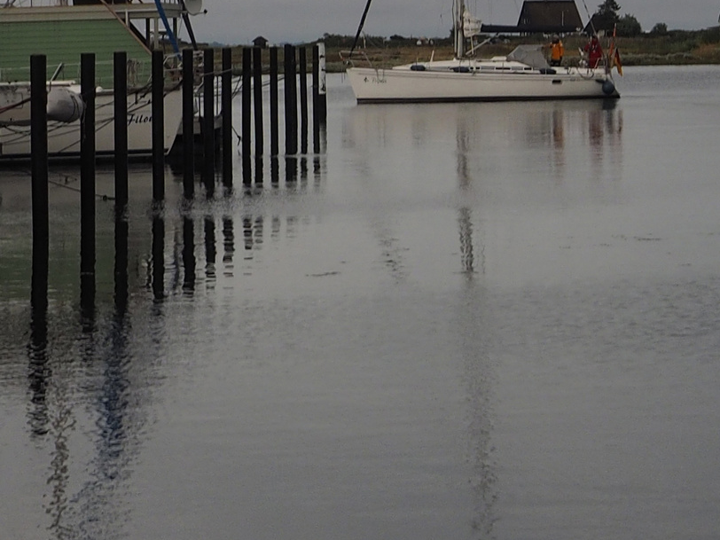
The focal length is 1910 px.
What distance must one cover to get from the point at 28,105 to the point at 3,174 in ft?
8.48

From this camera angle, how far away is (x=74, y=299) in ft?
64.1

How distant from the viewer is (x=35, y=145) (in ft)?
68.9

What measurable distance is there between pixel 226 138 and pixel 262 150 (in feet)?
27.7

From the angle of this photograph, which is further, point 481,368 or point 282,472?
point 481,368

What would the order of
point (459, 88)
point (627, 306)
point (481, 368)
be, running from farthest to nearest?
1. point (459, 88)
2. point (627, 306)
3. point (481, 368)

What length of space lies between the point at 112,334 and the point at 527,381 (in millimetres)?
4361

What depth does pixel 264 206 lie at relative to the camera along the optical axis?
31.0m

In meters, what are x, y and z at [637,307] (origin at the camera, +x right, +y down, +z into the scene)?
(2.73, 0.37, 18.74)

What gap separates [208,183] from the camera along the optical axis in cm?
3338

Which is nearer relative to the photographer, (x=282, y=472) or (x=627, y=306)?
(x=282, y=472)

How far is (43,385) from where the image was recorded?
14.7 meters

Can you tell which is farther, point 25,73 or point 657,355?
point 25,73

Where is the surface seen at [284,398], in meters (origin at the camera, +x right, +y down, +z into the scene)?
(-0.56, 0.95, 14.16)

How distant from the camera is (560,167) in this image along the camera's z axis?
40.9m

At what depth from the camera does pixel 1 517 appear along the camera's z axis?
10649mm

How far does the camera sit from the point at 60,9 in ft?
132

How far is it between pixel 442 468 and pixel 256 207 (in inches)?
754

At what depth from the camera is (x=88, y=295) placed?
1981 cm

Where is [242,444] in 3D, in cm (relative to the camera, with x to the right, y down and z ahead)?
(-77, 114, 1254)

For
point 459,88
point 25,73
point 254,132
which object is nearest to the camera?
point 25,73

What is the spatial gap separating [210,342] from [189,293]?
10.5 feet

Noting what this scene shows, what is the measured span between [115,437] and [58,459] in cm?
75
